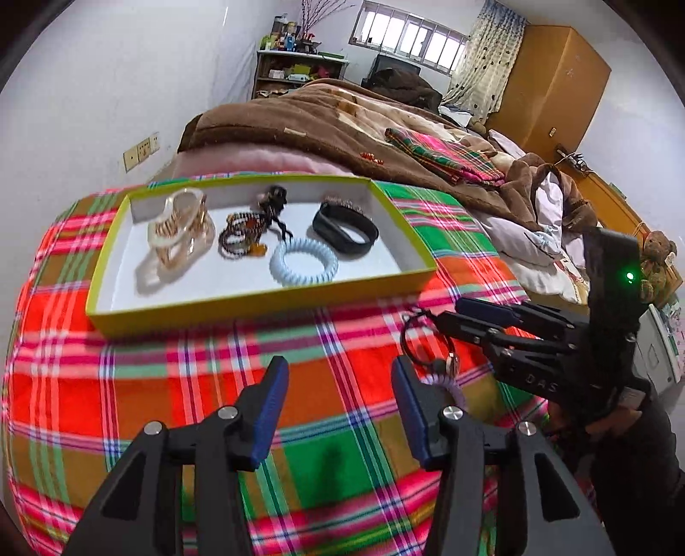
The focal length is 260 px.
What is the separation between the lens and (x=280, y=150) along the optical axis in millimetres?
389

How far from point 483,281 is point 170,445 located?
1.046 feet

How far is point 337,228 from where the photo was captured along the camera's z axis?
23.6 centimetres

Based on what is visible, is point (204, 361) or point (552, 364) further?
point (204, 361)

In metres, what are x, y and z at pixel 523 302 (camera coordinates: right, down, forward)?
(0.173, 0.007, 0.203)

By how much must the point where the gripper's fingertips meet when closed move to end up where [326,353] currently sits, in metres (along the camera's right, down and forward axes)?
(-0.008, 0.006, 0.049)

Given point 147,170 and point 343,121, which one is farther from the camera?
point 147,170

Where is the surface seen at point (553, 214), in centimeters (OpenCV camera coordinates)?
(71.1, -26.7, 62.7)

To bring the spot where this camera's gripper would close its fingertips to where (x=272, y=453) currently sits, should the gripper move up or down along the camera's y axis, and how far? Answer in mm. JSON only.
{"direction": "down", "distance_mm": 57}

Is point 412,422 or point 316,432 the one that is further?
point 316,432

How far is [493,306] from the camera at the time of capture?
0.198m

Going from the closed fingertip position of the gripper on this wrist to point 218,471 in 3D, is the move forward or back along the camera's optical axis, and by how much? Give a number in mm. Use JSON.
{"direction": "back", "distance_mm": 79}

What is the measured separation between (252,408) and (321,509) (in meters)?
0.093

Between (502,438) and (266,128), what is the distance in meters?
0.498

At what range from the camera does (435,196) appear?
389 millimetres

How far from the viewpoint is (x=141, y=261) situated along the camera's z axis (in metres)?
0.184

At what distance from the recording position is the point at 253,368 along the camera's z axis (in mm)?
160

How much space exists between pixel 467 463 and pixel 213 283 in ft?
0.647

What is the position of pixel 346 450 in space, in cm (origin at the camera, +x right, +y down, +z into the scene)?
(0.5, 9.4, 14.1)

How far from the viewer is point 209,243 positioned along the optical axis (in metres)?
0.209

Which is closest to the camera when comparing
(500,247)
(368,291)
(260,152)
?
(368,291)

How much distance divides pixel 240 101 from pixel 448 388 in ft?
7.220

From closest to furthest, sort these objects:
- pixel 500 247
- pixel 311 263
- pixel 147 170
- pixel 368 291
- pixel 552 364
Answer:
pixel 552 364 → pixel 368 291 → pixel 311 263 → pixel 500 247 → pixel 147 170

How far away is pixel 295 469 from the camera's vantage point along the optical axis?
127mm

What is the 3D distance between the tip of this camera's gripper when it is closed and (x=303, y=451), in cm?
6.1

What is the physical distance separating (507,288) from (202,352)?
1.092 feet

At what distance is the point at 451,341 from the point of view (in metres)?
0.212
